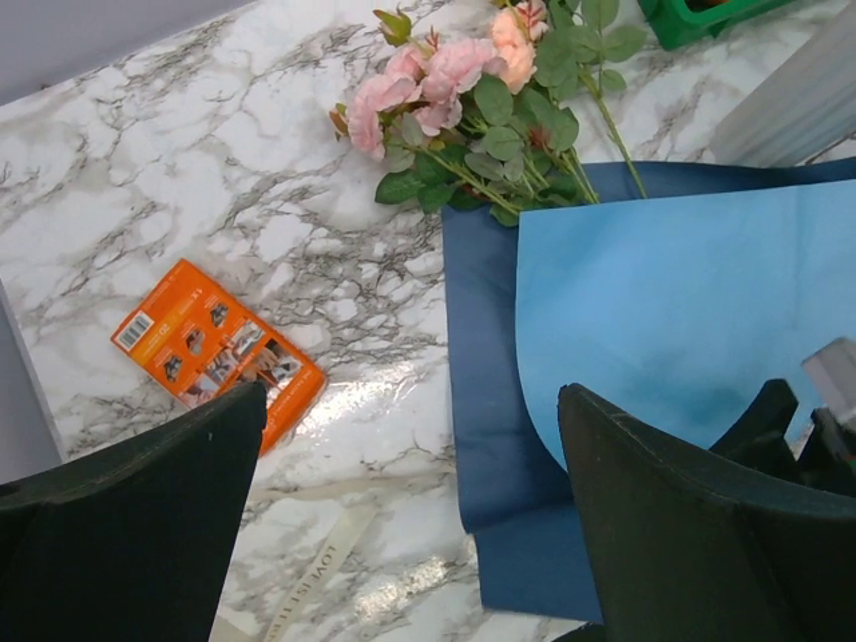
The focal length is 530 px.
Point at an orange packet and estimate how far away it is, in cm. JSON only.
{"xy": [189, 335], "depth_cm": 47.8}
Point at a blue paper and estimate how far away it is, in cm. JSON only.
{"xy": [518, 511], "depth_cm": 48.4}
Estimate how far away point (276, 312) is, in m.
0.508
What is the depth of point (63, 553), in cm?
6.9
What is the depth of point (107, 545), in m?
0.078
